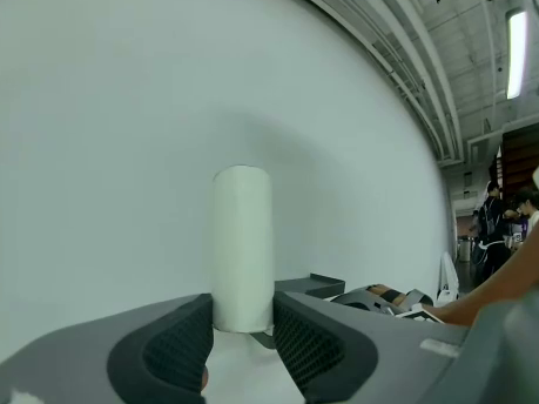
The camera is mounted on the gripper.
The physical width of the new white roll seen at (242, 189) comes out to 4 cm.
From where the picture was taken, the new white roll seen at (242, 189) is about 11 cm away.
